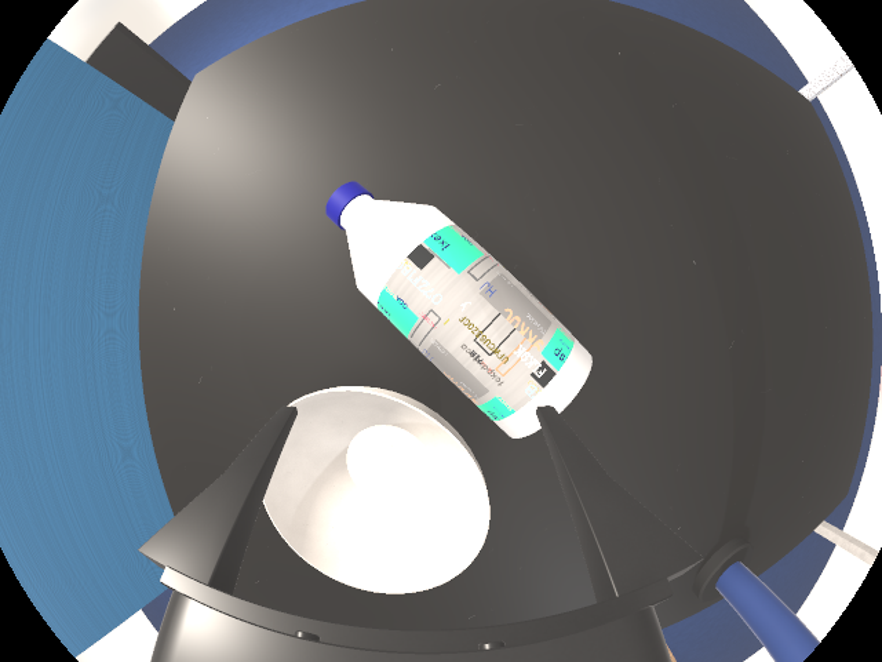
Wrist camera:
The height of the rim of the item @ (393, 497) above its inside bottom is 0.062 m.
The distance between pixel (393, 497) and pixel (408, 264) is 0.169 m.
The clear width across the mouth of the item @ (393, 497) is 0.137 m.
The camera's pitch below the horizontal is 85 deg.
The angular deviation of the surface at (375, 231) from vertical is 60 deg.
